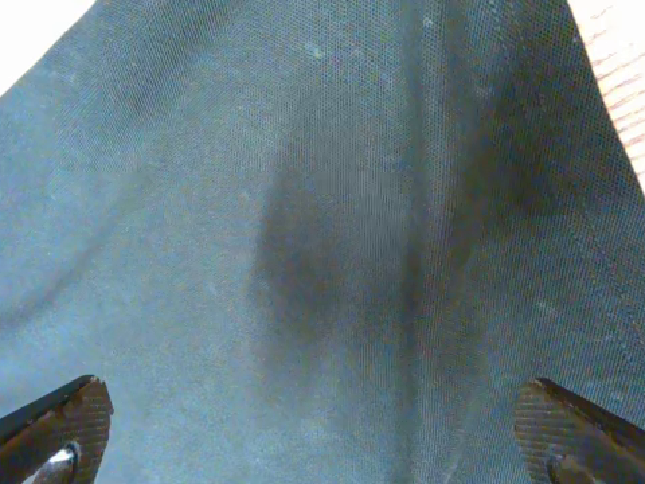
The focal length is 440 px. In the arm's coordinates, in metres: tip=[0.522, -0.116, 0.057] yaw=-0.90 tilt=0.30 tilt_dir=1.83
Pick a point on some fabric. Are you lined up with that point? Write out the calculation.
Fabric: pixel (284, 214)
Spot straight below the gripper: (360, 292)
Gap right in the image ≈ -0.028 m
Gap up in the image ≈ 0.025 m
Image right, in the arm's axes = (cos(yaw), sin(yaw)) = (cos(-0.90), sin(-0.90)) = (0.622, -0.783)
Image up, in the arm's axes = (-sin(yaw), cos(yaw)) = (0.783, 0.622)
Move = gap right × image right + gap up × image up = -0.028 × (0.622, -0.783) + 0.025 × (0.783, 0.622) = (0.002, 0.037) m
Target = tip + move = (0.522, -0.116) + (0.002, 0.037) = (0.524, -0.079) m
Distance to move = √(0.002² + 0.037²) = 0.037 m
Lined up (within 0.02 m)? 0.037 ≥ 0.02, so no
